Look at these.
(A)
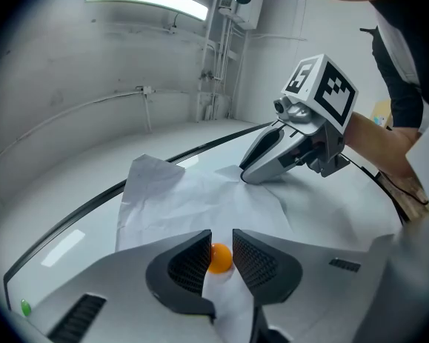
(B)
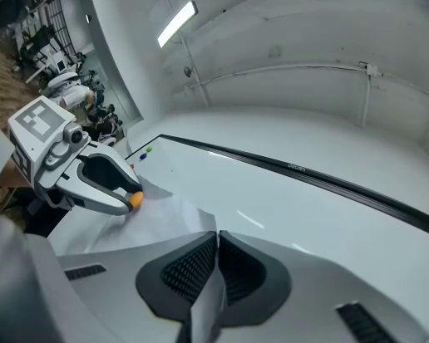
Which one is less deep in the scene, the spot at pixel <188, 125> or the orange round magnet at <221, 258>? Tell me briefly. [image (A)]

Looks like the orange round magnet at <221, 258>.

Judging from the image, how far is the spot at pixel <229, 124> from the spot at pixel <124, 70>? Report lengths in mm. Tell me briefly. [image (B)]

Approximately 3412 mm.

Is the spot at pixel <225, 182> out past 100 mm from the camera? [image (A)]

yep

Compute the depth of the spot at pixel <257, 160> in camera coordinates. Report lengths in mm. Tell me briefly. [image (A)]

148 mm or so.

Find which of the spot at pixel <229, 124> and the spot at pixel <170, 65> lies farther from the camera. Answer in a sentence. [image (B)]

The spot at pixel <170, 65> is further away.

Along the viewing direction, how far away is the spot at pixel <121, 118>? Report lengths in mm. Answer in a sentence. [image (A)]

The camera is 1010 mm from the spot at pixel <121, 118>.

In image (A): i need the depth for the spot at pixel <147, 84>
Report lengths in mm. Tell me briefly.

Roughly 1080 mm.

